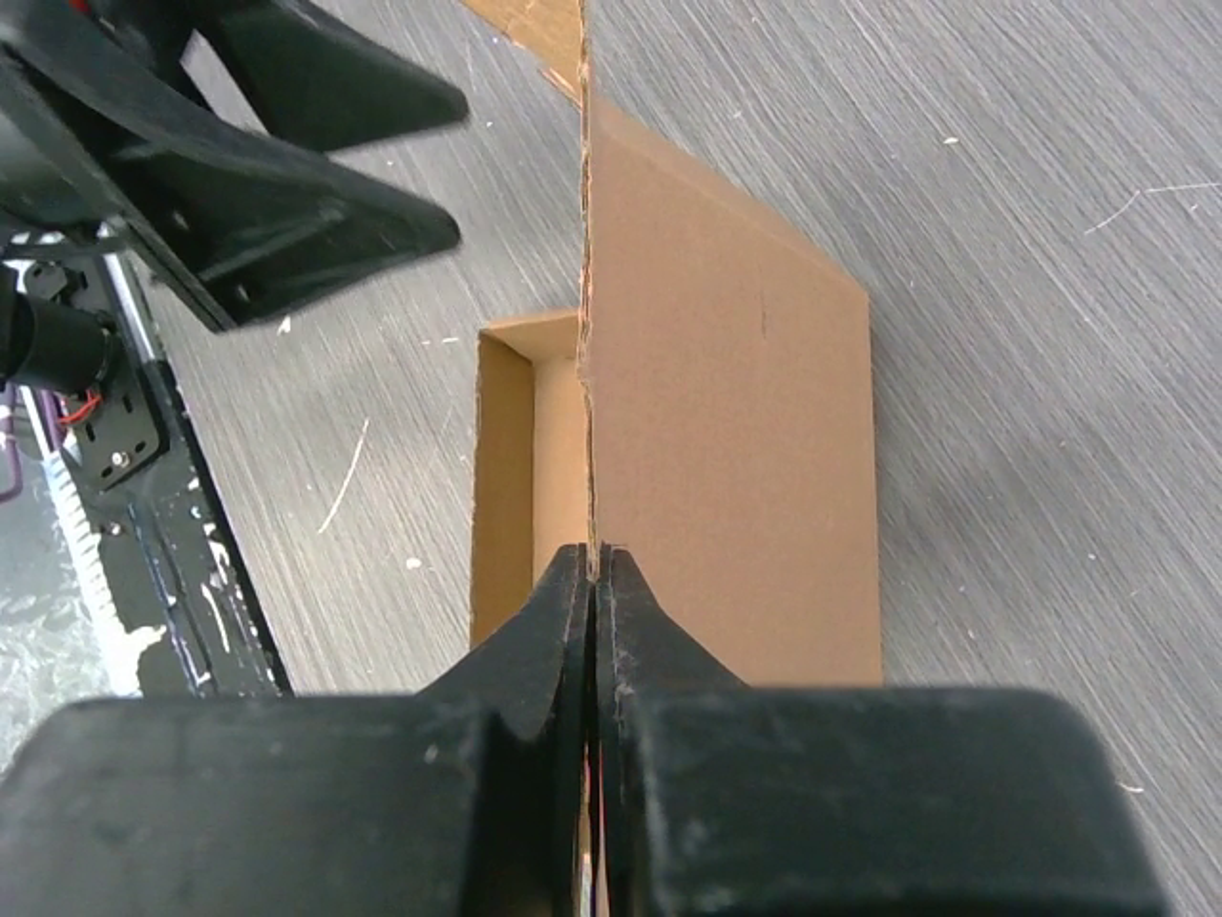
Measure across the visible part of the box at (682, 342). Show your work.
Real size ≈ 20.3 cm
Edges: (480, 344), (869, 341)
Size in the image = √((869 - 480)² + (344 - 341)²) = 389 px
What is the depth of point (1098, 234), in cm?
35.4
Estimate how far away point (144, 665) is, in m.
0.514
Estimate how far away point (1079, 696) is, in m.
0.340
